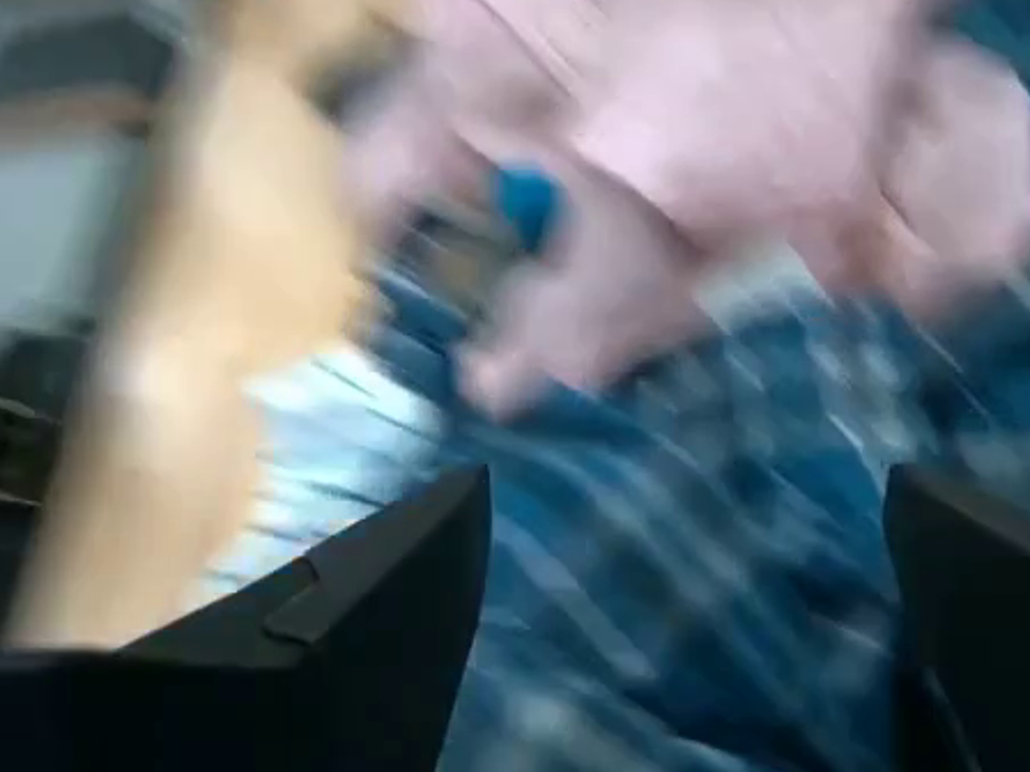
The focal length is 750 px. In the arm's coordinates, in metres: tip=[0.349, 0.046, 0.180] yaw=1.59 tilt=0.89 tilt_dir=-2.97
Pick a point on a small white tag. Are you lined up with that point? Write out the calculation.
Small white tag: at (752, 288)
Spot straight below the gripper: (751, 681)
Error right in the picture ≈ 0.013 m
Error up in the picture ≈ 0.083 m
Picture right, in the arm's axes = (cos(yaw), sin(yaw)) = (cos(1.59), sin(1.59)) = (-0.019, 1.000)
Picture up, in the arm's axes = (-sin(yaw), cos(yaw)) = (-1.000, -0.019)
Move = error right * picture right + error up * picture up = 0.013 * (-0.019, 1.000) + 0.083 * (-1.000, -0.019) = (-0.083, 0.011) m
Goal = tip + move = (0.349, 0.046) + (-0.083, 0.011) = (0.266, 0.057) m
Distance to move = sqrt((-0.083)^2 + 0.011^2) = 0.084 m
Lined up (within 0.02 m)? 0.084 >= 0.02, so no
